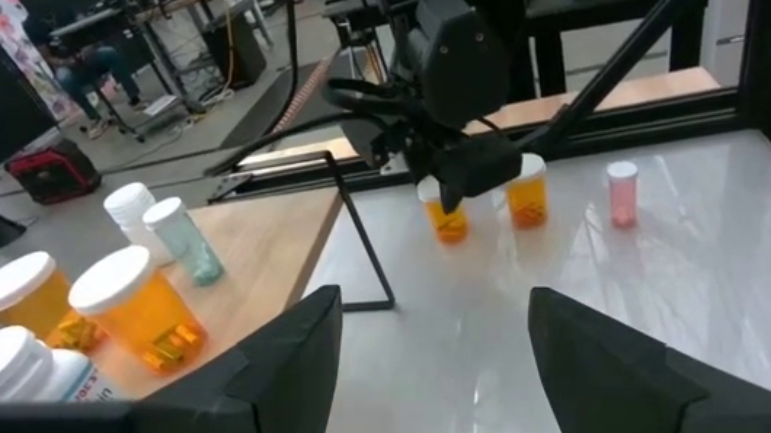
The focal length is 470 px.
**Question:** If this image were a map with north pointing down, which of the pink bottle near 620,170 or the white cap near 16,279 would lie further north?
**Answer:** the white cap

**Question:** Keeping the pink bottle near 620,170 visible while masking the white cap near 16,279, from which side of the image should a card slide in: right or left?
**Answer:** left

**Question:** In a left-right flipped copy of this image, is the white bottle near 130,202 to the right or left of the gripper?
**Answer:** right

**Question:** If both were the same real size, which would look smaller in the photo: the pink bottle near 620,170 or the white cap near 16,279?
**Answer:** the pink bottle

**Question:** Imagine wiping the image blank with a sideways stroke beginning at the right border. Does the pink bottle near 620,170 vanish ahead of the centre point?
**Answer:** yes

**Question:** Moving at the same steady speed straight from the camera, which could the gripper reach last, the white cap near 16,279 or the pink bottle near 620,170?
**Answer:** the pink bottle

